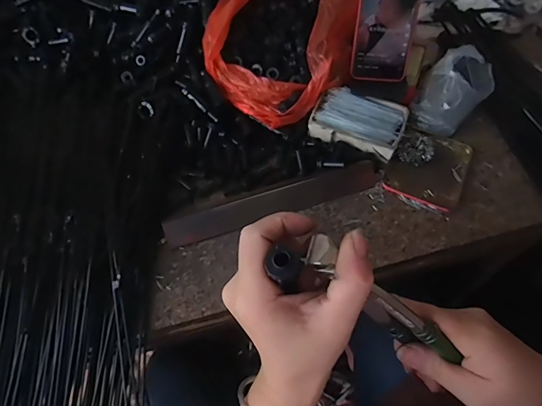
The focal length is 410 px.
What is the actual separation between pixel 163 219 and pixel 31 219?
0.155 metres

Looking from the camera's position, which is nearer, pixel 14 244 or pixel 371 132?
pixel 14 244

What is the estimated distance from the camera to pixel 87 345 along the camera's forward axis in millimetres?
447

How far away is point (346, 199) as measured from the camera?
0.554m

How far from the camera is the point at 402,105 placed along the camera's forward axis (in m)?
0.595

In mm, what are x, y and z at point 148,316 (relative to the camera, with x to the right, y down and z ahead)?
(-142, 132, 476)

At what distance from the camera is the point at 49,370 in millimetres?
428

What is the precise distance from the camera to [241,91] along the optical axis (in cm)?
57.6

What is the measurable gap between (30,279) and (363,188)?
42.4 cm

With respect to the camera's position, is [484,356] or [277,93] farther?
[277,93]

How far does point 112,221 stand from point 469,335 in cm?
40.3

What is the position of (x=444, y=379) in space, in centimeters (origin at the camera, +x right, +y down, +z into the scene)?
(11.8, 12.0, 27.7)

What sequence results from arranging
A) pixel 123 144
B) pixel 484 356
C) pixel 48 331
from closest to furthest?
pixel 484 356
pixel 48 331
pixel 123 144

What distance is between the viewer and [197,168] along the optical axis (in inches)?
22.57

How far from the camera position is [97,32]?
633 mm

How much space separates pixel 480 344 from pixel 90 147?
49.6 centimetres

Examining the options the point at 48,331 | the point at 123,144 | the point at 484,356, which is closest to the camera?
the point at 484,356

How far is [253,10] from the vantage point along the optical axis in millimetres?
627

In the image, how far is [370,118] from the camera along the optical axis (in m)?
0.589

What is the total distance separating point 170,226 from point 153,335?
0.129 meters

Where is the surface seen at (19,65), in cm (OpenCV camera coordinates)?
(-38.1, -20.8, 62.0)

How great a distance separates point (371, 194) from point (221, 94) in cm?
25.6

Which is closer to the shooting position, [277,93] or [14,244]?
[14,244]
